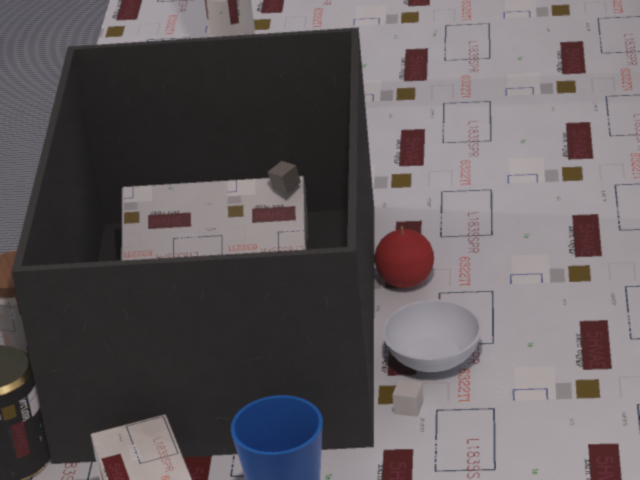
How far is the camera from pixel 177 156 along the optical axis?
2.19m

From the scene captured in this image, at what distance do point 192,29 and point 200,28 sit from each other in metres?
0.01

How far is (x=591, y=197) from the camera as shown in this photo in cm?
221.1

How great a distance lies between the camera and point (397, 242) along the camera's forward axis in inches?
81.78

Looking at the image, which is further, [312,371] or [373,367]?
[373,367]

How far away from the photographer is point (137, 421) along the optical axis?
189.3cm

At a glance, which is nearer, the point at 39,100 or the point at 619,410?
the point at 619,410

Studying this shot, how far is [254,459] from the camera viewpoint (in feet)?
5.78

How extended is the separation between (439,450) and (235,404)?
0.628ft

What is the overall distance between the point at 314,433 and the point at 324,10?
3.042 ft

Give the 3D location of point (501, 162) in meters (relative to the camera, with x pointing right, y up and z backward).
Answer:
(0.200, 0.085, -2.284)

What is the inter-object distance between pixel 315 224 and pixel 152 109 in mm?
213

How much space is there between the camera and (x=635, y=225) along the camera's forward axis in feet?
7.09

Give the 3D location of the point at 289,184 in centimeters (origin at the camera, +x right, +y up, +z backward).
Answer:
(-3.1, 5.6, -210.7)

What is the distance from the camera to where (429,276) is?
211.8 centimetres

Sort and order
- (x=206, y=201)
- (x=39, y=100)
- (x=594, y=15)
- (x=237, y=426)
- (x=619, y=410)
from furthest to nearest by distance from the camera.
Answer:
(x=39, y=100) > (x=594, y=15) > (x=206, y=201) > (x=619, y=410) > (x=237, y=426)

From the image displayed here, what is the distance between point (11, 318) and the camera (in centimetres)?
197.5
